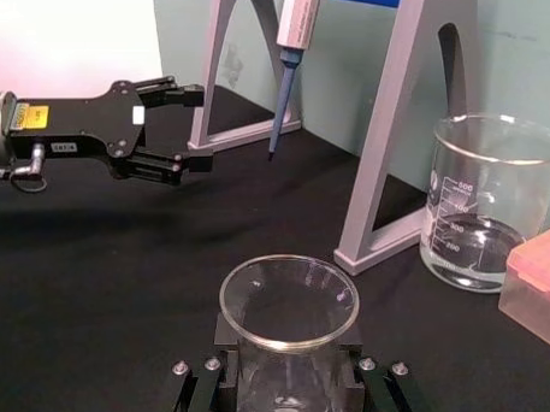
Looking at this photo, what's the depth of the point at x=37, y=34?
Answer: The camera is 0.903m from the point at x=37, y=34.
Need depth of the flask at x=288, y=305 from the camera.
Answer: Close to 0.170m.
Which one is less deep in the scene, the point at x=378, y=252 or the point at x=254, y=358?
Answer: That would be the point at x=254, y=358.
